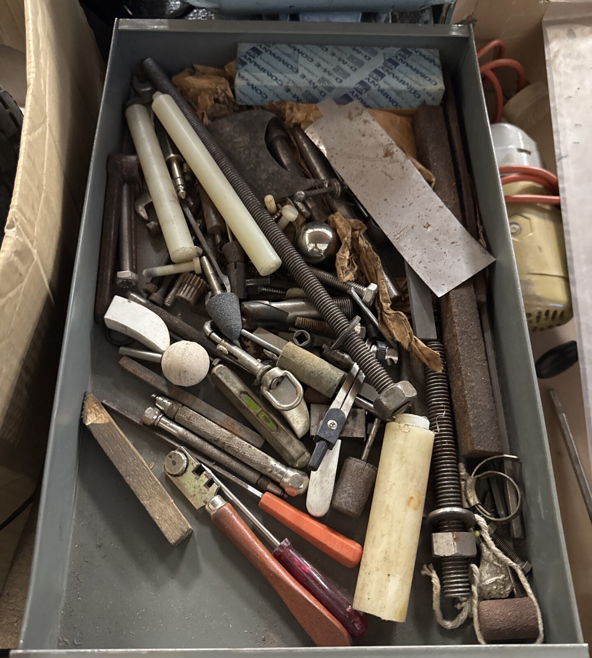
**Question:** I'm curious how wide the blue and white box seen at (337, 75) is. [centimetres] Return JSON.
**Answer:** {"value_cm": 3.9}

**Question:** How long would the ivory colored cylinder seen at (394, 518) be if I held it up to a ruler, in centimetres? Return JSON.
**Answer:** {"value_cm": 11.2}

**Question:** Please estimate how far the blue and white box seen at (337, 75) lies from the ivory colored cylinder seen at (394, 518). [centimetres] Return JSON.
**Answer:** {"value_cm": 30.2}

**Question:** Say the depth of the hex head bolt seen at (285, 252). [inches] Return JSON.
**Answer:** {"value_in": 18.1}

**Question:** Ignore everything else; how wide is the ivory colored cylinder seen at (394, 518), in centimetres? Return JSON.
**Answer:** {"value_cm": 2.7}

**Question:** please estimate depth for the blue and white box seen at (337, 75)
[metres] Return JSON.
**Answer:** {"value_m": 0.508}

